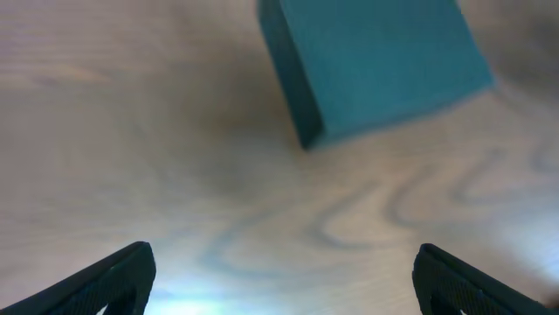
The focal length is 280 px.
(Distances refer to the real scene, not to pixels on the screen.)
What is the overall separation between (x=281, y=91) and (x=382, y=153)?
0.144 metres

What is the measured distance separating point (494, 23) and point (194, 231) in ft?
1.711

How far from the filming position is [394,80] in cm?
27.4

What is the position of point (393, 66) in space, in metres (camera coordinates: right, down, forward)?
(0.109, -0.089, 0.277)

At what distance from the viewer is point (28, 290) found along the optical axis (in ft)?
0.836

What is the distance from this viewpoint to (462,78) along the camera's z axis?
29.0cm

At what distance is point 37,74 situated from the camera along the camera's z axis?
0.299 meters

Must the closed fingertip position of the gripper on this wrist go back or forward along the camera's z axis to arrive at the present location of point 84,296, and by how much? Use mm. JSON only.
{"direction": "back", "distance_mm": 31}

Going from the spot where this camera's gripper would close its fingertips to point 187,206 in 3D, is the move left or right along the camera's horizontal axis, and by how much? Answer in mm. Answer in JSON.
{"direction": "left", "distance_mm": 98}

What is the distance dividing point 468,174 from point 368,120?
0.644 ft

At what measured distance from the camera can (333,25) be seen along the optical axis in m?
0.276

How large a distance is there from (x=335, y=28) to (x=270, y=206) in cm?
19.4

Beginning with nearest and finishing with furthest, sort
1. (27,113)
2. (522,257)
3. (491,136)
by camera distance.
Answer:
(27,113) < (522,257) < (491,136)

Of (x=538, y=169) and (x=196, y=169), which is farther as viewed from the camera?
(x=538, y=169)

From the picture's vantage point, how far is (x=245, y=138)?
322 mm

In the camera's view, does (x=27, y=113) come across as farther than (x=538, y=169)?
No

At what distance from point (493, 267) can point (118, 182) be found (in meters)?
0.438

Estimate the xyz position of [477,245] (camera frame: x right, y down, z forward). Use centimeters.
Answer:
(23.6, 10.6, 34.0)

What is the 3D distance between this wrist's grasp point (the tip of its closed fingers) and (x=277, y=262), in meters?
0.216

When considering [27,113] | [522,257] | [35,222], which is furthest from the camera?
[522,257]

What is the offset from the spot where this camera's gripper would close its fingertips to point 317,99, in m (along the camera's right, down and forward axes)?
(0.032, -0.086, 0.159)

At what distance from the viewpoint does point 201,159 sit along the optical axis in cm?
30.8

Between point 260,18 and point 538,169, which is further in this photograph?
point 538,169

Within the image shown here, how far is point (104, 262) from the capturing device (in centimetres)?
7.5

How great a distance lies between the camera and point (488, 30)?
425 millimetres

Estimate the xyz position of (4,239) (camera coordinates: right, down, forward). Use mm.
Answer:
(-257, 75, 261)

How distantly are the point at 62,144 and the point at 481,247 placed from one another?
19.11 inches
